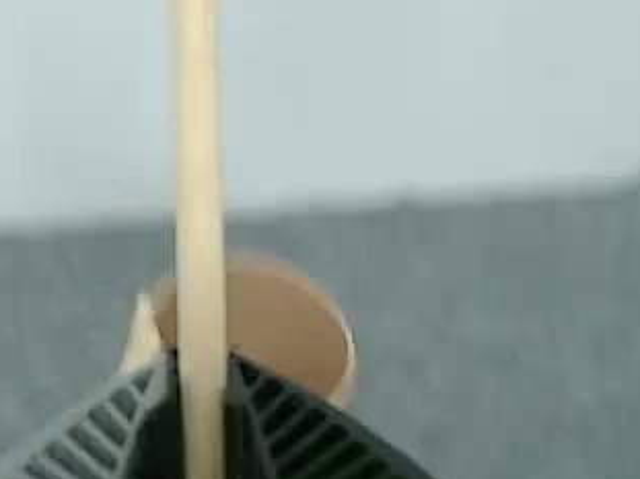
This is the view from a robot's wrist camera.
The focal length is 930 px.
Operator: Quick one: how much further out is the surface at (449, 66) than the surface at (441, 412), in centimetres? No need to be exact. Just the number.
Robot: 10
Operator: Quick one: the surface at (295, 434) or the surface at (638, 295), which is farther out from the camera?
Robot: surface at (638, 295)
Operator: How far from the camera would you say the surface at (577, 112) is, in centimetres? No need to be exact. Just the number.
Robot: 70
